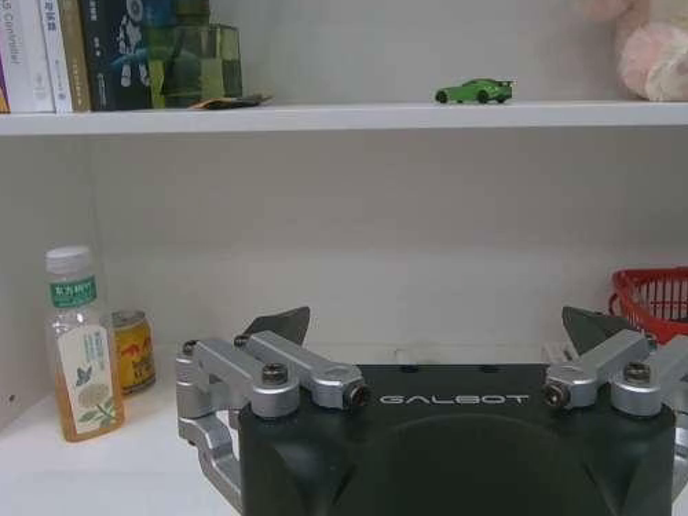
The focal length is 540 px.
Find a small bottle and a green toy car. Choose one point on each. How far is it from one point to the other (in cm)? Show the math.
Small bottle: pixel (79, 324), depth ≈ 55.5 cm
Green toy car: pixel (485, 90), depth ≈ 53.0 cm
Difference across the image ≈ 47.6 cm
Depth difference = 55.5 − 53.0 = 2.5 cm
Distance = √(difference across the image² + depth difference²) = √(47.6² + 2.5²) = 47.7 cm
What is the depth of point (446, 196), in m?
0.73
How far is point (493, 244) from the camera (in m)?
0.74
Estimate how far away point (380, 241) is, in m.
0.74
